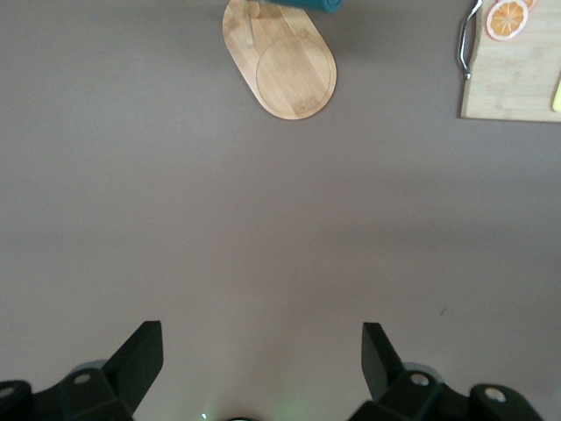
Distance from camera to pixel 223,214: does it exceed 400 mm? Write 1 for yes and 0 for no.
1
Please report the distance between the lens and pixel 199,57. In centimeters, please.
approximately 55.5 cm
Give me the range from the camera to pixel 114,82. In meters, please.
approximately 0.566 m
